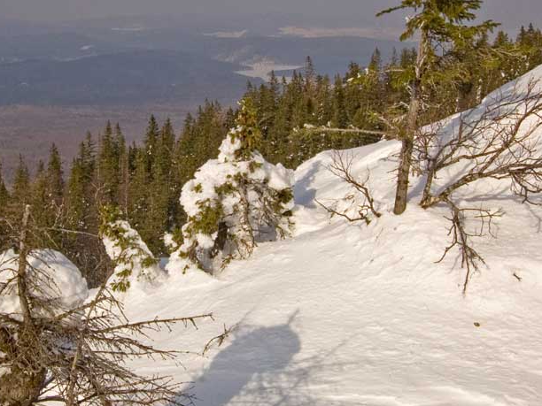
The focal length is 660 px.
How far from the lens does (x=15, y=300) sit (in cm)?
758

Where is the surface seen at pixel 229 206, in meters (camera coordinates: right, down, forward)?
(-1.49, 0.12, 23.28)

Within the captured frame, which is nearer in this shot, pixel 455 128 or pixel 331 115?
pixel 455 128

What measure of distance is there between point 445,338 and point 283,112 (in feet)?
186

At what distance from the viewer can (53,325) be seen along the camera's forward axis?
6751mm

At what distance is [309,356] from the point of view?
14301 millimetres

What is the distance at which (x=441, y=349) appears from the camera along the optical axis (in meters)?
13.5

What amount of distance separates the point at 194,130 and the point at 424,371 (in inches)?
2437

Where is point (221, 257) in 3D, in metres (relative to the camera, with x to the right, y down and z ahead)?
(-1.90, 2.07, 25.00)

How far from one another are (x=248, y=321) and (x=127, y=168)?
53.7 metres

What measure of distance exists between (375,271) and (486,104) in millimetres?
8856

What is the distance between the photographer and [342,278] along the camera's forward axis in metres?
17.4

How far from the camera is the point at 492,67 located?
1684 centimetres

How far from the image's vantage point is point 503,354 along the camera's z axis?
13.1 m

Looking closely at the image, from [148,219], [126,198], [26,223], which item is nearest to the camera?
[26,223]

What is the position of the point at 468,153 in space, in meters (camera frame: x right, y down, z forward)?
(6.65, -1.74, 23.47)

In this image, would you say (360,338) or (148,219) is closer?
(360,338)

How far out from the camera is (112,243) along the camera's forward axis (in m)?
25.0

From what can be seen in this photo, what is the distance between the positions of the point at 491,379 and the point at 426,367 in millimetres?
1176

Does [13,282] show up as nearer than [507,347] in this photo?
Yes

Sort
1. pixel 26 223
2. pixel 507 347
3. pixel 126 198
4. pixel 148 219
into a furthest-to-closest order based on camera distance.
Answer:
pixel 126 198
pixel 148 219
pixel 507 347
pixel 26 223

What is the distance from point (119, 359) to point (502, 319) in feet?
30.8

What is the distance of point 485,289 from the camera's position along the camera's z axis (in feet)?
49.2
